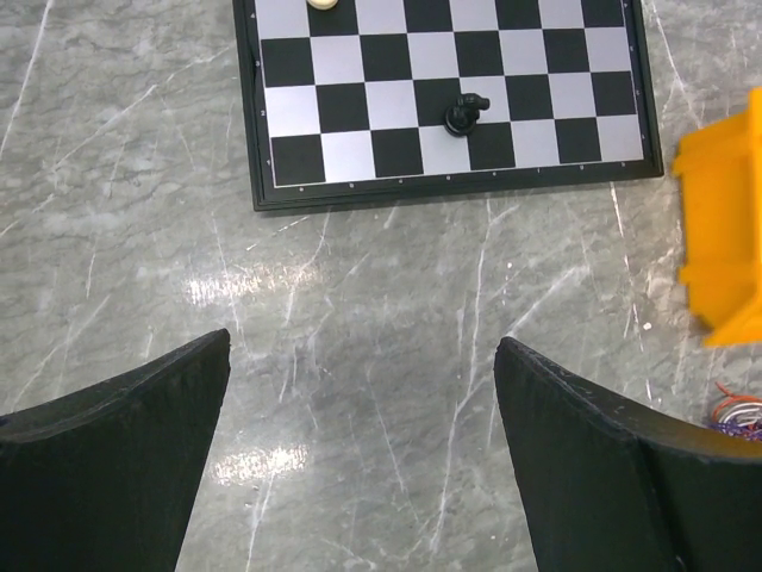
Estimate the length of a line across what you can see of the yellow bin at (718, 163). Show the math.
Real size: about 17.1 cm
Edges: (717, 123), (717, 344)
Size in the image = 344 - 123 = 221 px
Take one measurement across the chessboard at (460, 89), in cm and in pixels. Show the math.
Real size: about 31.5 cm
Edges: (244, 105), (649, 76)
Size in the image = sqrt((649 - 244)^2 + (105 - 76)^2) = 406 px
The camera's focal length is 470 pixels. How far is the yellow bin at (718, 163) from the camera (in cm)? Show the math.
Depth = focal length * real size / size in the image = 470 * 17.1 / 221 = 36.4 cm
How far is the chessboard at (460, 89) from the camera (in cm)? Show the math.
Depth = focal length * real size / size in the image = 470 * 31.5 / 406 = 36.5 cm
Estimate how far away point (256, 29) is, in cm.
32.8
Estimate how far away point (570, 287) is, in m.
0.372
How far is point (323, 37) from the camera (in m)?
0.333
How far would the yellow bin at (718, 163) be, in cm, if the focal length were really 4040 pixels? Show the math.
Depth = focal length * real size / size in the image = 4040 * 17.1 / 221 = 312.6 cm
